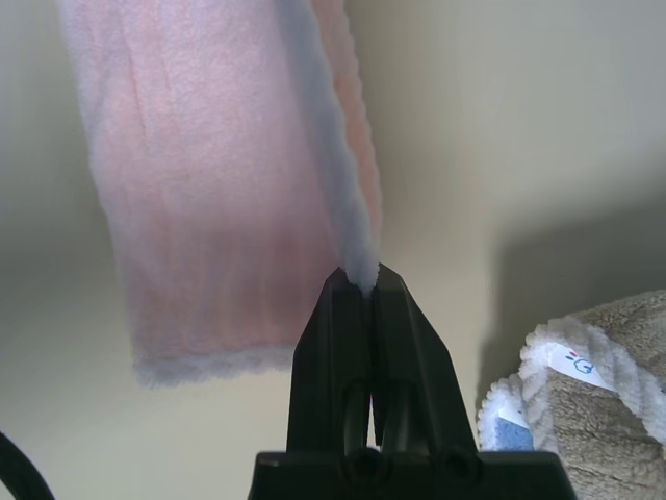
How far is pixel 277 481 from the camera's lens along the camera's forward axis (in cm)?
6.1

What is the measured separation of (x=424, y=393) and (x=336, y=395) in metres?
0.017

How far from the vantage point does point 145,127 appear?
14.5 cm

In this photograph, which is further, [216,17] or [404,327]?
[216,17]

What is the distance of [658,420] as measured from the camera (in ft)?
0.410

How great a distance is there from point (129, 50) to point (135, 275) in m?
0.079

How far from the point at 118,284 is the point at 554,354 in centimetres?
18.2

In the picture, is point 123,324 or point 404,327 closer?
point 404,327

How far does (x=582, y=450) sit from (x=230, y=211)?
0.519ft

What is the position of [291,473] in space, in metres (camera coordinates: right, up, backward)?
(-0.005, -0.034, -0.061)

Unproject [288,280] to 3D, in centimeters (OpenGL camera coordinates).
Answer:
(-1.4, -1.1, -14.9)

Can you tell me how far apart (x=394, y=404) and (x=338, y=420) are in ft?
0.041

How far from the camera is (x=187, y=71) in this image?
14.2 cm

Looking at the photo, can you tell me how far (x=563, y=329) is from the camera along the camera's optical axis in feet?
0.495

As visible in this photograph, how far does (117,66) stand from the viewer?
0.141m

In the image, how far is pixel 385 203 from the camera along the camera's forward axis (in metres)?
0.183

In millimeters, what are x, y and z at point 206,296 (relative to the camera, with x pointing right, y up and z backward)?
(-44, -17, -151)

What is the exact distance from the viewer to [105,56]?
14.1cm

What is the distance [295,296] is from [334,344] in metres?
0.062

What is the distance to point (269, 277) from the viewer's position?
15.0 cm
